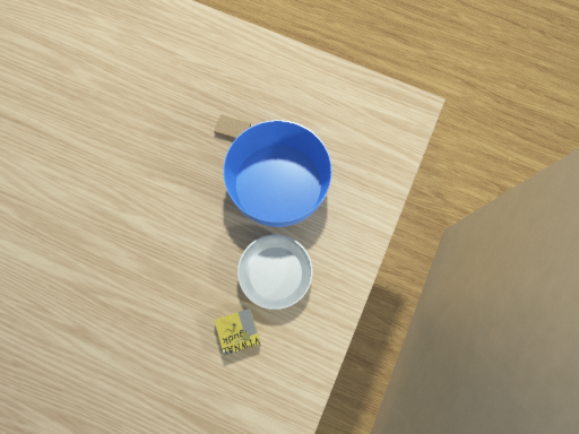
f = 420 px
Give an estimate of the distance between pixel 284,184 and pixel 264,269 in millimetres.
190mm.
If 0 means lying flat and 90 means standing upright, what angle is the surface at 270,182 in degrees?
0 deg.
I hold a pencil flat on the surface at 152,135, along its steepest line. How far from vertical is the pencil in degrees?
90 deg.
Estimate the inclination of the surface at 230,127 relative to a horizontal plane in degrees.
0 deg.
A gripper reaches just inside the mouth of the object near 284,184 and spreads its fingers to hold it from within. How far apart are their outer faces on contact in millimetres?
211mm.
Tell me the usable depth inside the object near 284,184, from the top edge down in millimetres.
87mm.
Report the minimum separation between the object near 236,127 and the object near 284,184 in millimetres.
25mm.
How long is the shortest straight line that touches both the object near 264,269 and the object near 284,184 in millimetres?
16mm.
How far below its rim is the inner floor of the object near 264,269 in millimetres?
33mm.
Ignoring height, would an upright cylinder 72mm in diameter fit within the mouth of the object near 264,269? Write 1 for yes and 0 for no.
1
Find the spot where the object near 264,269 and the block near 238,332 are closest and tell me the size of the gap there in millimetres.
14mm.
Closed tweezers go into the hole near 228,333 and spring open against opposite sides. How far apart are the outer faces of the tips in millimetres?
18mm.
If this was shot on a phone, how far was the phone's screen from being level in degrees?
15 deg.
